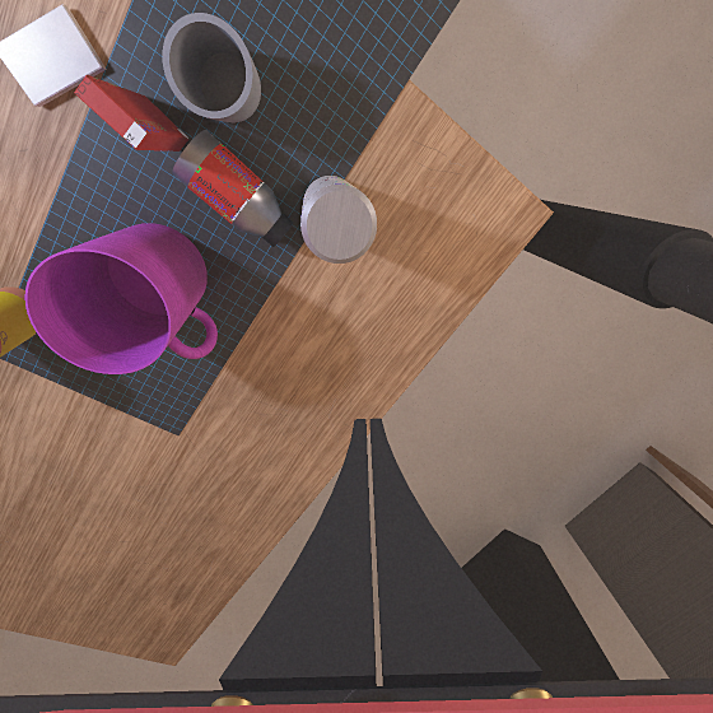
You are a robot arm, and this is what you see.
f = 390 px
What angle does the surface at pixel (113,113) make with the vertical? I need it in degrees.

around 89 deg

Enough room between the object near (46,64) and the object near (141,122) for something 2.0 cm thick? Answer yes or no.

yes

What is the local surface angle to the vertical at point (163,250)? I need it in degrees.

around 1 deg

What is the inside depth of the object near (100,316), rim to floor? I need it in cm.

around 12.2 cm

